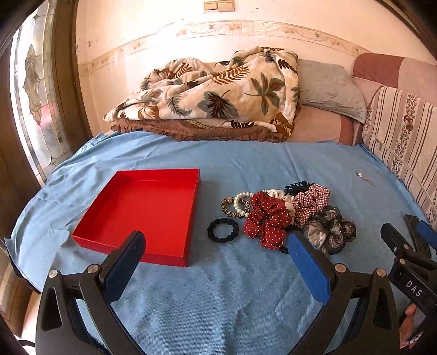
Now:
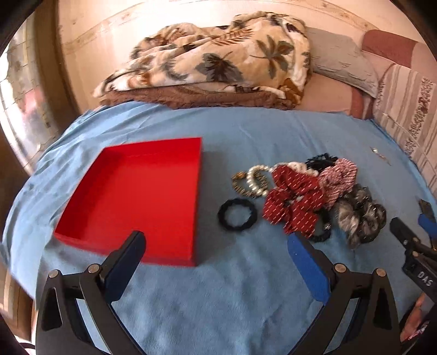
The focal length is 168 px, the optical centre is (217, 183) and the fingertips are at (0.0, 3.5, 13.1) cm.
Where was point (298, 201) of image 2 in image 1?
[269, 220]
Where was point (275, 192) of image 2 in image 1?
[253, 213]
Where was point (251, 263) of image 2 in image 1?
[230, 266]
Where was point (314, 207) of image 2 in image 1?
[282, 224]
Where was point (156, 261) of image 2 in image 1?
[154, 261]
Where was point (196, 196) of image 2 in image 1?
[191, 214]
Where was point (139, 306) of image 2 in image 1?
[139, 295]
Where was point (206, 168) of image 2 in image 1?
[201, 195]
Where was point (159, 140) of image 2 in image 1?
[164, 169]
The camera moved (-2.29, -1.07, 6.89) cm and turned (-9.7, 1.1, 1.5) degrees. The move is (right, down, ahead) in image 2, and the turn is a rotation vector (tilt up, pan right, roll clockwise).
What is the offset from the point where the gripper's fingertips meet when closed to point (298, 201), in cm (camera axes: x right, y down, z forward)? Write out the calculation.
Same point in image 1: (269, 220)
Lens distortion: too large to triangulate
Estimated depth ≈ 19.5 cm
Right of the camera ≈ 10.3 cm
Down from the camera ≈ 2.3 cm
From the fingertips = (right, down, depth) - fingertips = (10.3, 2.3, 19.5) - (0.0, 3.5, 13.1) = (10.3, -1.2, 6.4) cm
Is that point where the fingertips would close? no
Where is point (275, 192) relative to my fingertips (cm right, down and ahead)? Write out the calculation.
Same point in image 1: (253, 213)
Lens distortion: too large to triangulate
Estimated depth ≈ 22.6 cm
Right of the camera ≈ 8.2 cm
Down from the camera ≈ 1.2 cm
From the fingertips = (right, down, depth) - fingertips = (8.2, 1.2, 22.6) - (0.0, 3.5, 13.1) = (8.2, -2.3, 9.5) cm
Is that point where the fingertips would close? no
